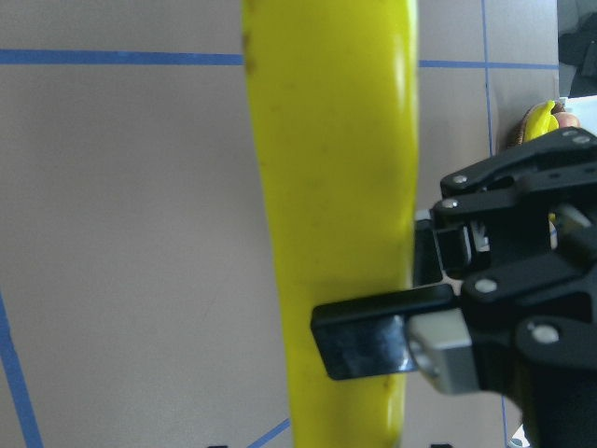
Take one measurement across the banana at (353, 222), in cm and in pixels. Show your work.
Actual size ~ 4.1 cm
Edge pixels: (269, 224), (412, 222)
Size in pixels = sqrt((412 - 269)**2 + (224 - 222)**2) = 143 px
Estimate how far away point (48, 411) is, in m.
0.326
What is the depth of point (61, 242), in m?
0.325
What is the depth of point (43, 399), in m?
0.324
